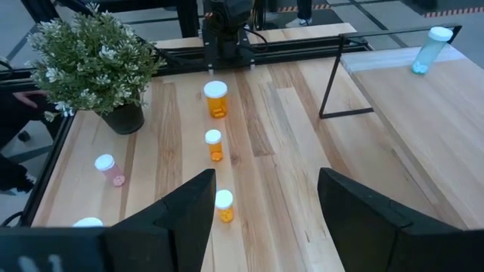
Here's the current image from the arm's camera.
To drag a cursor across this photo from the pink bottle seen at column 104, row 163 to the orange medicine bottle seen at column 215, row 87, which way would you move the mouse, left or right?
a: right b: left
Answer: a: right
If the arm must approach the orange medicine bottle seen at column 215, row 87 from the side without crossing over the pink bottle seen at column 104, row 163 in the image, should it come from the left or right?
a: left b: right
Answer: b: right
